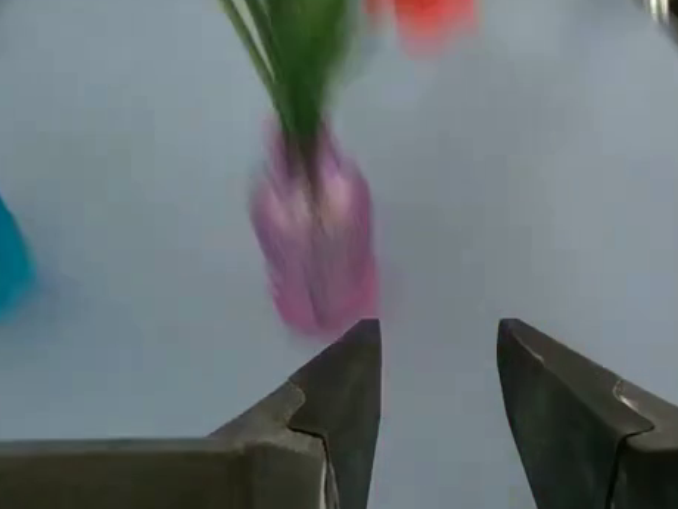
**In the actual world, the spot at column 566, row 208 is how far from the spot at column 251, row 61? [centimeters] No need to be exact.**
I'd say 32 cm.

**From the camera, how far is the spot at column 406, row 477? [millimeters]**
That's 249 mm.

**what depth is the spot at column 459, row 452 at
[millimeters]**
I'd estimate 254 mm.

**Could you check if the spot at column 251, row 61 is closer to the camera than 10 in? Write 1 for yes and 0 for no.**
0

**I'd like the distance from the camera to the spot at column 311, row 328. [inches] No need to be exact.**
The depth is 11 in.

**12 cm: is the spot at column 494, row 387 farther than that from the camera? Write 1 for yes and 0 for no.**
1

